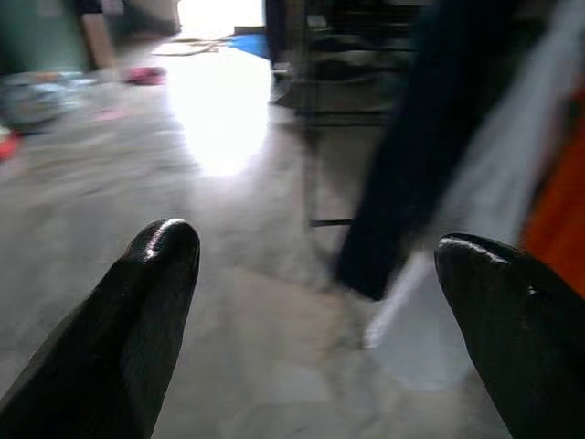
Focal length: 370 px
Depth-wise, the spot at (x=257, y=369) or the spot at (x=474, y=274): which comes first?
The spot at (x=474, y=274) is closest.
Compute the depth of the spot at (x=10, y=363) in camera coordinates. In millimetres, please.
Roughly 803 millimetres from the viewpoint.
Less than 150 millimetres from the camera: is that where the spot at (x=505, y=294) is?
Yep.
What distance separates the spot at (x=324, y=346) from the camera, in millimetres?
866 millimetres, roughly.
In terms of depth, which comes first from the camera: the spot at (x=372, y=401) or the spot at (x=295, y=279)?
The spot at (x=372, y=401).
